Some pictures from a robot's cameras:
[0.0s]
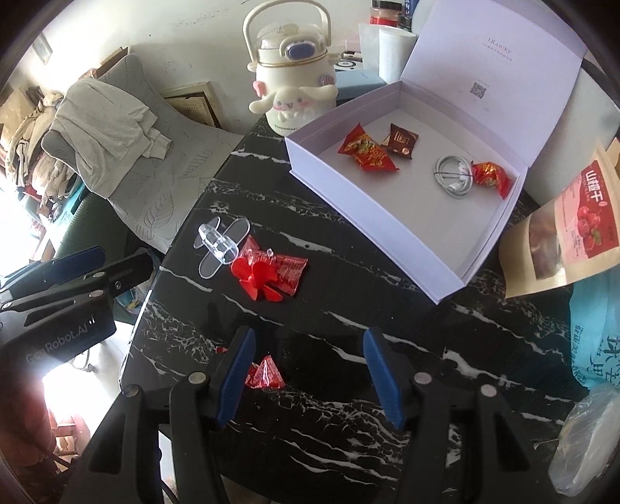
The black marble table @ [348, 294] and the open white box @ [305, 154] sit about 13.8 cm from each other.
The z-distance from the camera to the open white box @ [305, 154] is 20.9 cm.
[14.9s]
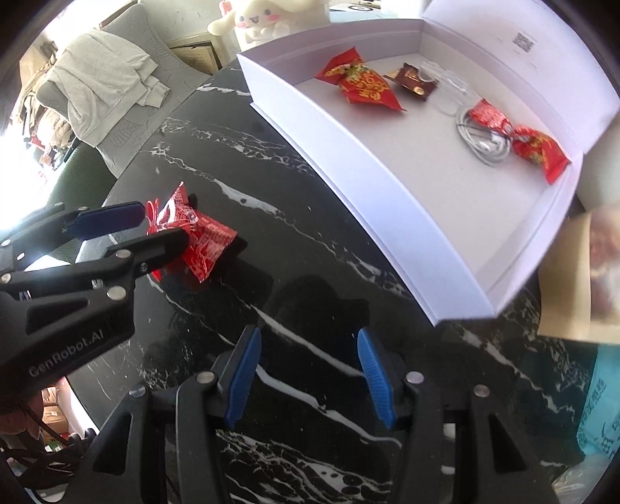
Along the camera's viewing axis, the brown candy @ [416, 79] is 14.5 cm out.
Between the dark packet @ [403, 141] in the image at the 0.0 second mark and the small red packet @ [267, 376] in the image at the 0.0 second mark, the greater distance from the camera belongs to the dark packet.
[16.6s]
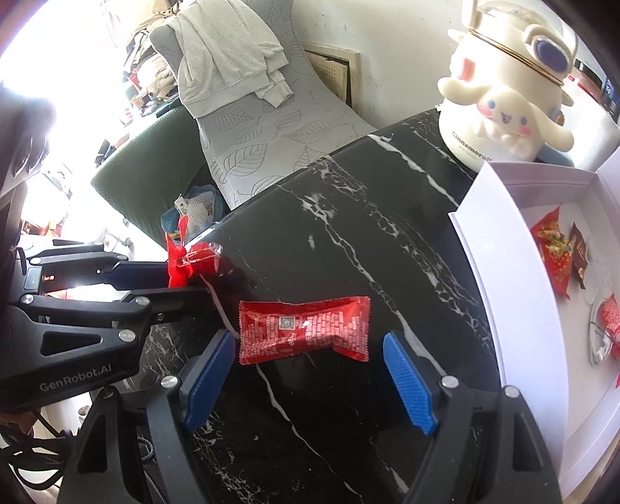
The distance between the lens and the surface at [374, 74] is 50.7 cm.
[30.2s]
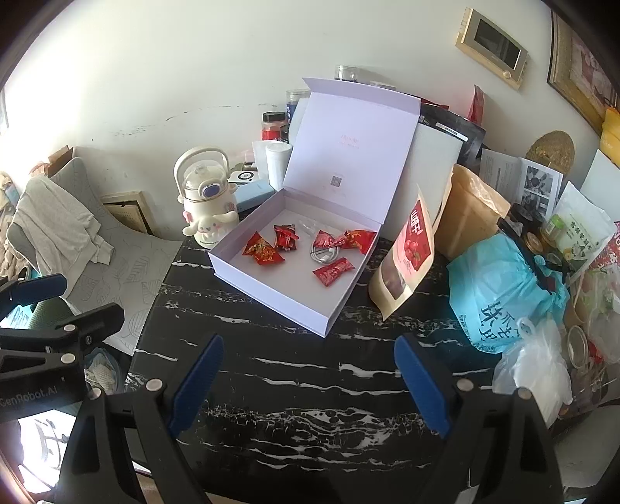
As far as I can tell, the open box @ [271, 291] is 32.1 cm from the camera.
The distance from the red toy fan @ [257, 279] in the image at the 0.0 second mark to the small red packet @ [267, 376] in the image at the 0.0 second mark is 8.4 cm.
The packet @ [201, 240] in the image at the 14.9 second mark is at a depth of 13.1 cm.
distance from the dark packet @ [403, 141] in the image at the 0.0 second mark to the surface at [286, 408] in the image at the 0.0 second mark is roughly 32.3 cm
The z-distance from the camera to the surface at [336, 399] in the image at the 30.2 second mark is 27.8 cm.
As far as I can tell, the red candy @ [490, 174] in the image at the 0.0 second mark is 20.7 cm from the camera.
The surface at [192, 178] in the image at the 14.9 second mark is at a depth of 15.7 cm.
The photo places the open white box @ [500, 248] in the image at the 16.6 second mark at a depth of 9.8 cm.
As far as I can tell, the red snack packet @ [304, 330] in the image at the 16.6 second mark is 12.2 cm from the camera.
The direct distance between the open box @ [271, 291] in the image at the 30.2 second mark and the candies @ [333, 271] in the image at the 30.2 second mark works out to 12.3 cm.
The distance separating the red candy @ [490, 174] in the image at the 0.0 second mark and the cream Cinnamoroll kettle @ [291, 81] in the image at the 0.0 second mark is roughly 25.0 cm.
